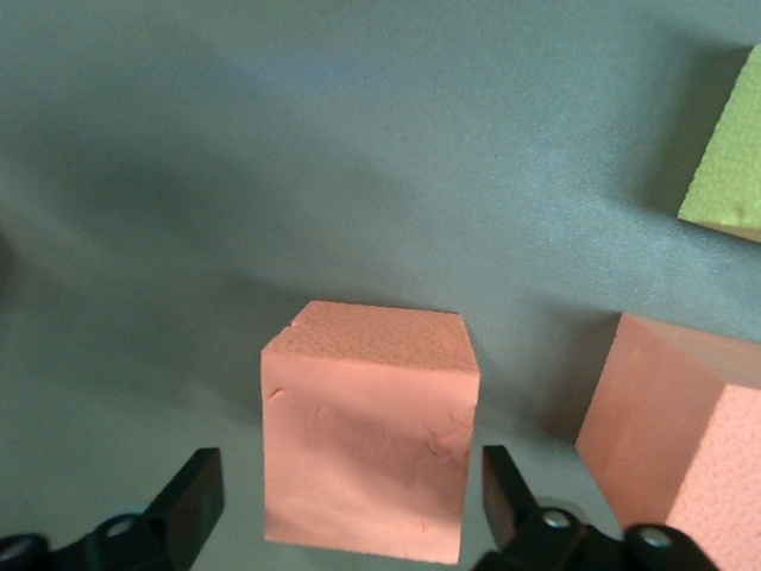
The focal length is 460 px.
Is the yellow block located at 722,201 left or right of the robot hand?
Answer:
right
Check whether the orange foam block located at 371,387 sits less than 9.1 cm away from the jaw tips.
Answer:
yes
